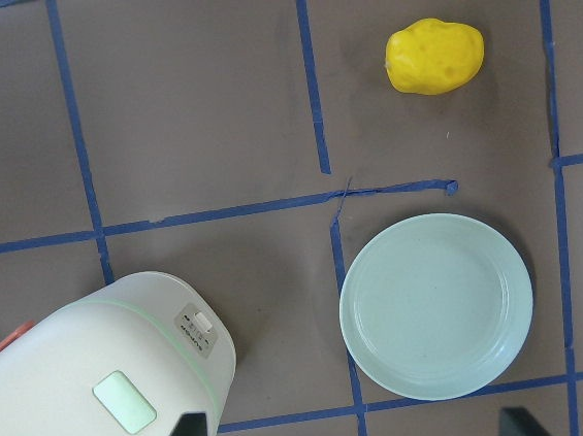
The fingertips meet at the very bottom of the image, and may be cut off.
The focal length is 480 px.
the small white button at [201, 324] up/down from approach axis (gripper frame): down: 4 cm
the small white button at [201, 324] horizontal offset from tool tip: left: 12 cm
